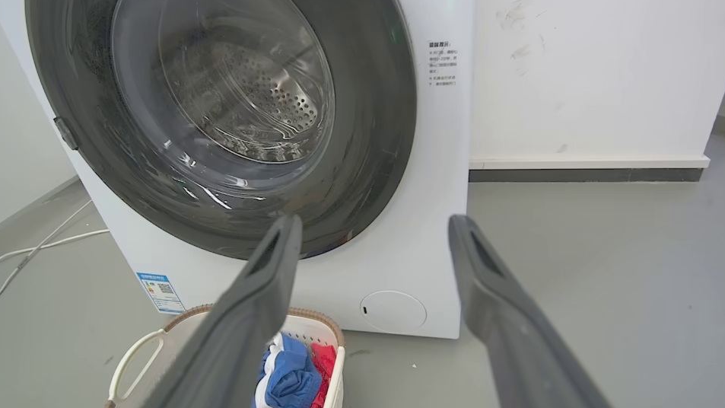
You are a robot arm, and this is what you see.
Which one is more distant from the lens: point (96, 110) or point (166, 236)? Tell me briefly.
=> Given point (96, 110) and point (166, 236), the farther one from the lens is point (166, 236).
Give me the range from the camera to point (130, 52). Tell me briefly.
=> In this image, the depth of point (130, 52) is roughly 499 mm.
Which one's further back, point (88, 250) or point (395, 144)? Tell me briefly.
=> Comparing point (395, 144) and point (88, 250), the more distant object is point (88, 250).
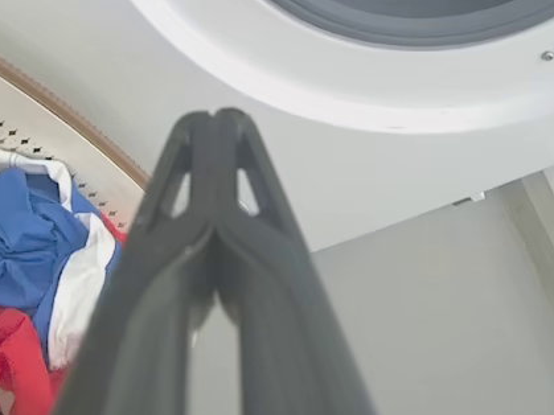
Which one is more distant from the lens: point (532, 131) or point (548, 253)? Tell me briefly.
=> Given point (532, 131) and point (548, 253), the farther one from the lens is point (548, 253).
Give me the range from the camera to point (46, 249). Tell me briefly.
=> In this image, the depth of point (46, 249) is roughly 495 mm.
Which one's further back, point (16, 184) or point (376, 157)? Tell me briefly.
=> Comparing point (376, 157) and point (16, 184), the more distant object is point (376, 157).
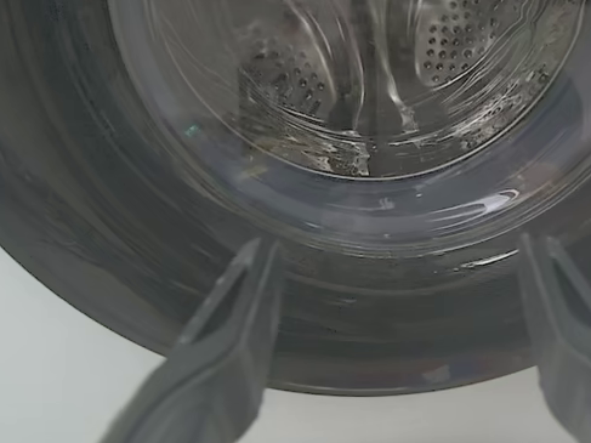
Give me the range from the camera to point (539, 163). Tell me briefly.
=> In this image, the depth of point (539, 163) is roughly 377 mm.
Which one's further back, point (4, 79) or point (47, 276)? Tell me briefly.
=> Comparing point (47, 276) and point (4, 79), the more distant object is point (47, 276).
